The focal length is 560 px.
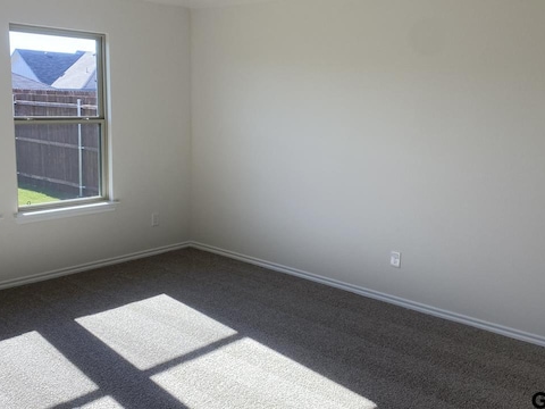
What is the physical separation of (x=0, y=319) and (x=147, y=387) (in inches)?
55.4

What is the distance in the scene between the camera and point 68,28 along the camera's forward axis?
437 cm

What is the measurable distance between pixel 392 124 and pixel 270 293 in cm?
157

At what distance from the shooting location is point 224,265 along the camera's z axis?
5.05 m

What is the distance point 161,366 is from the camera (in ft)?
10.3

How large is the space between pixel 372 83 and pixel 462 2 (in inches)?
31.6

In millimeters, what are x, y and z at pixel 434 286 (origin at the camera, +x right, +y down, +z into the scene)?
(1152, 587, 4012)

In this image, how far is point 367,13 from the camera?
160 inches

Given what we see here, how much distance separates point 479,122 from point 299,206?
5.40 feet

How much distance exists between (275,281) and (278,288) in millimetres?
169

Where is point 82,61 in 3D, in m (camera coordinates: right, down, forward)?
(-1.58, -1.19, 4.61)

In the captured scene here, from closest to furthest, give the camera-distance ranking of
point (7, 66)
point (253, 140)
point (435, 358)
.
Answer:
1. point (435, 358)
2. point (7, 66)
3. point (253, 140)

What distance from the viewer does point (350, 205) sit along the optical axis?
4376mm

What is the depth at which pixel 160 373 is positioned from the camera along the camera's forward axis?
9.99 feet

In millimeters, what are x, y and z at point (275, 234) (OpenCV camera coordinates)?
(24, 266, 4940)

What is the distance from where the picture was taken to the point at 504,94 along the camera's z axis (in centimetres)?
352

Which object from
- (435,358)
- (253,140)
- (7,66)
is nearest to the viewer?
(435,358)

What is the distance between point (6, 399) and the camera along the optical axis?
2.74 m

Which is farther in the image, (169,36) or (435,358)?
(169,36)

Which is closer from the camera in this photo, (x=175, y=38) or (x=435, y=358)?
(x=435, y=358)

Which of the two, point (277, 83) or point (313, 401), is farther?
point (277, 83)

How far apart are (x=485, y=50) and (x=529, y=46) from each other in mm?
261

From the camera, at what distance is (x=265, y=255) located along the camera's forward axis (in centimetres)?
505
